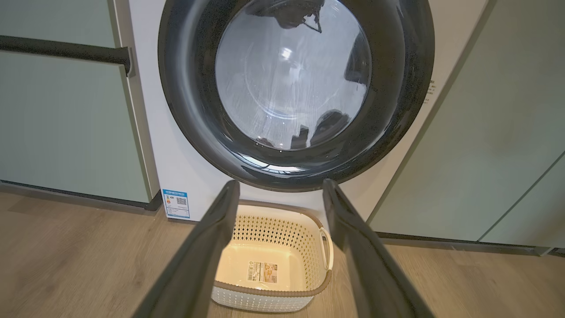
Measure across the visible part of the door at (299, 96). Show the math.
True size ≈ 48.5 cm
Opposite edges: (164, 96), (424, 96)
Size in pixels = 424 − 164 = 260 px
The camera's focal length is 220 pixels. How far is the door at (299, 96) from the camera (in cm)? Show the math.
Distance = focal length × true size / size in pixels = 220 × 48.5 / 260 = 41.0 cm
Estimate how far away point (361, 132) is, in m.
0.44
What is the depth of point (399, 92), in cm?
38.7
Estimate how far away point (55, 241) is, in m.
0.58
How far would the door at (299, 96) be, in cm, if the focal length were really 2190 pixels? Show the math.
Distance = focal length × true size / size in pixels = 2190 × 48.5 / 260 = 408.5 cm
